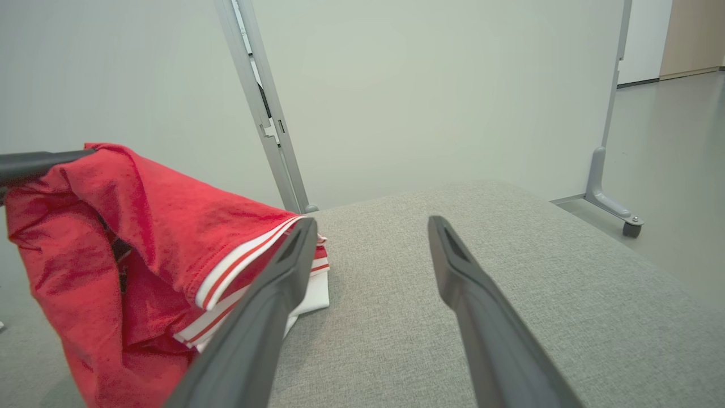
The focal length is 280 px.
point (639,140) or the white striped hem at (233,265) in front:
The white striped hem at (233,265)
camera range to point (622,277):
27 centimetres
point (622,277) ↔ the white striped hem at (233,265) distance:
36 centimetres
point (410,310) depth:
27 centimetres
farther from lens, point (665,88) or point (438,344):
Point (665,88)
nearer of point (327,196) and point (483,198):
Point (483,198)
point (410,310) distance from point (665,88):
348 centimetres
